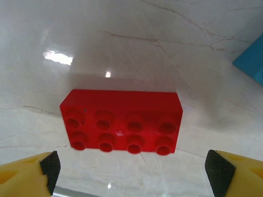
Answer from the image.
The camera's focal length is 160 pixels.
[INFO] hand lateral shift for the loose red lego at (121, 121) (mm; positive means right): -6
[INFO] TCP vertical move in camera frame for the loose red lego at (121, 121): up
[INFO] the loose red lego at (121, 121) camera range (mm): 85
